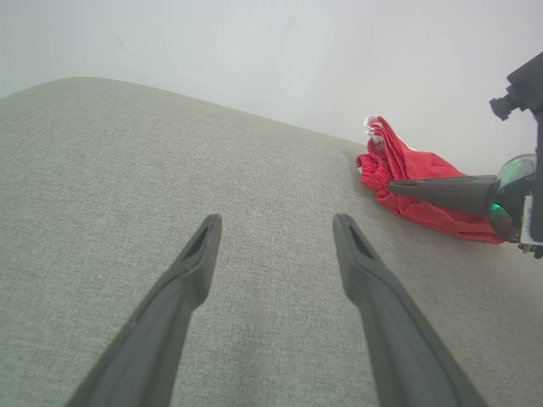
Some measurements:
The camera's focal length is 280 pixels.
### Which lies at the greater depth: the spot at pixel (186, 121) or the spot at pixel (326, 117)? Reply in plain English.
Comparing the spot at pixel (326, 117) and the spot at pixel (186, 121), the more distant object is the spot at pixel (326, 117).

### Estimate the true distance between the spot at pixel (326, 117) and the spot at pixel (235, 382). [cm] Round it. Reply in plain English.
A straight line from the spot at pixel (326, 117) to the spot at pixel (235, 382) would be 60 centimetres long.

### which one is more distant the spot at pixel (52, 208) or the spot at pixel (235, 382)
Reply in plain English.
Of the spot at pixel (52, 208) and the spot at pixel (235, 382), the one with the larger depth is the spot at pixel (52, 208).

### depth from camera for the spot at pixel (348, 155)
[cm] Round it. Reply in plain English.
The distance from the camera to the spot at pixel (348, 155) is 41 centimetres.

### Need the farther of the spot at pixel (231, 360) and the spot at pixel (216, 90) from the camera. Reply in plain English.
Measured from the camera, the farther of the spot at pixel (231, 360) and the spot at pixel (216, 90) is the spot at pixel (216, 90).

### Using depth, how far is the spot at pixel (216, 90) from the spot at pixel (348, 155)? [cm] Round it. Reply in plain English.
The 3D distance between the spot at pixel (216, 90) and the spot at pixel (348, 155) comes to 36 centimetres.

